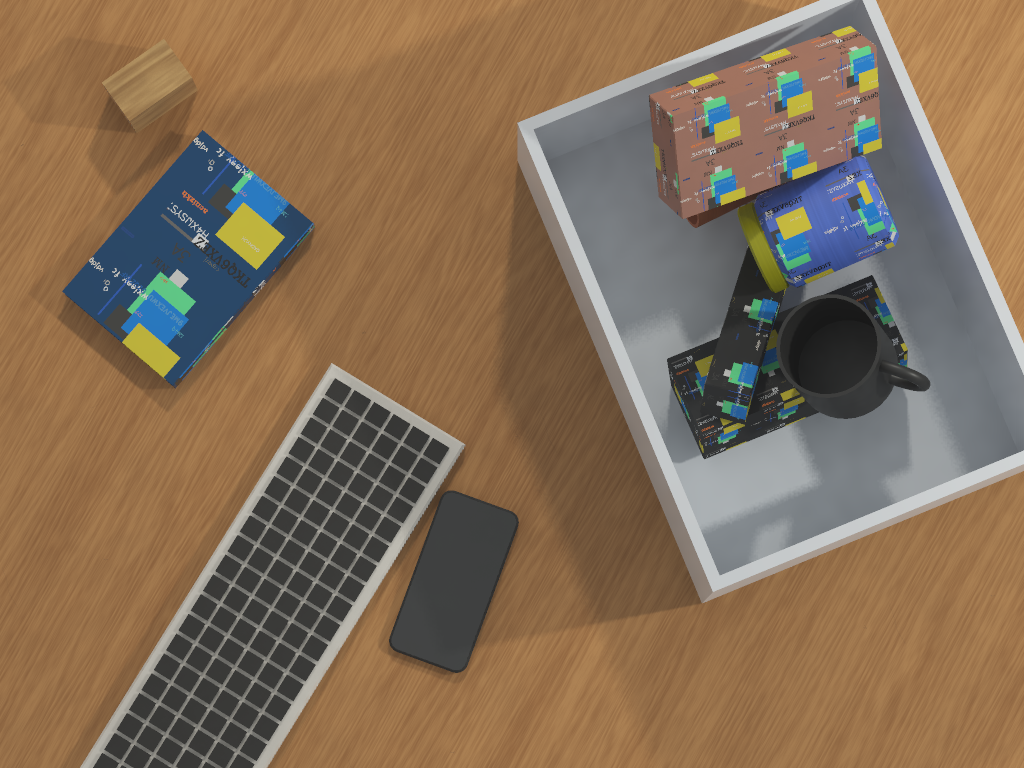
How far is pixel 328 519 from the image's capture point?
9.511ft

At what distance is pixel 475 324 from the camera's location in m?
2.93

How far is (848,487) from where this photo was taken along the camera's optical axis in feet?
9.56

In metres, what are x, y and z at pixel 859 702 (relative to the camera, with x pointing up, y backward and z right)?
(-0.262, -2.897, 0.286)

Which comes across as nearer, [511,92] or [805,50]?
[805,50]

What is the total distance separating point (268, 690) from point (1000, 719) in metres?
0.60

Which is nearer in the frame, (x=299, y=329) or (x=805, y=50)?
(x=805, y=50)

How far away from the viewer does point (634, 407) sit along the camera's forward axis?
277.1 cm

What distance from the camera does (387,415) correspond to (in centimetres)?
290.9

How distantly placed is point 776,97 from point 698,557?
362mm

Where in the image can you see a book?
(189, 259)

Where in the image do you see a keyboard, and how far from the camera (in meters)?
(282, 585), 2.896 meters

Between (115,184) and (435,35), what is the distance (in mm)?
296

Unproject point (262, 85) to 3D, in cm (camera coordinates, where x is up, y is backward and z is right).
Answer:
(25.0, -295.8, -20.9)

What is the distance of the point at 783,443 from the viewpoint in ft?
9.58

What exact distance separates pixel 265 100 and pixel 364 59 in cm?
9.0

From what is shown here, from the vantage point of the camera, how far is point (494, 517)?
2.91 m

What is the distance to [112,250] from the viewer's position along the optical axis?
2923 mm
